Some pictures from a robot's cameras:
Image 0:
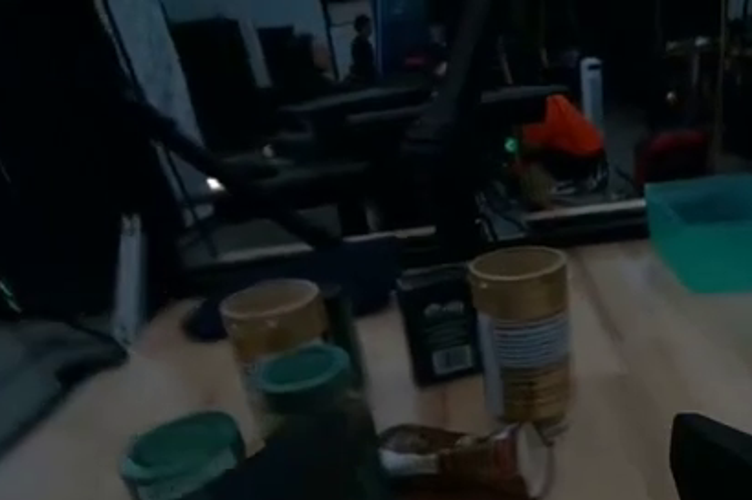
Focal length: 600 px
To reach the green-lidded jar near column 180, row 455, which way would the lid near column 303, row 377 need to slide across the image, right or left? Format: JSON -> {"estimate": "left"}
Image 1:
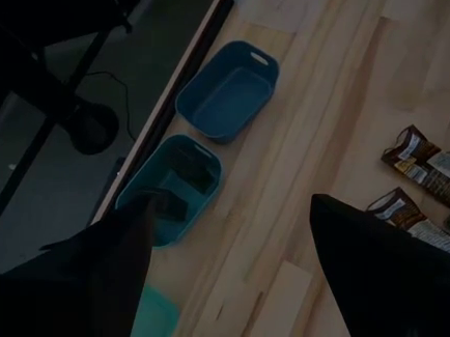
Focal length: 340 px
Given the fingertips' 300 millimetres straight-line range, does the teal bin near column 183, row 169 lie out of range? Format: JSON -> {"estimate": true}
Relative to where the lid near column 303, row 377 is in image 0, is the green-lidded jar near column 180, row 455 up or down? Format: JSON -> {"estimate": "down"}
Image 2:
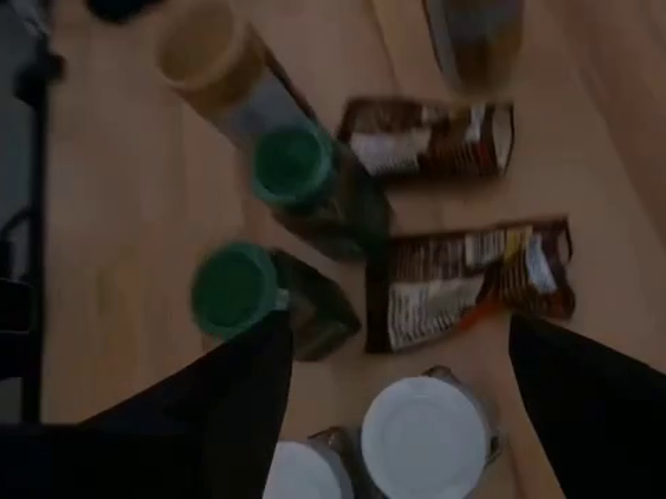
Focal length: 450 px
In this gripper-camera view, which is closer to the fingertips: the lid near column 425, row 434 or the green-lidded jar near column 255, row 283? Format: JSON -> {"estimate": "lid"}
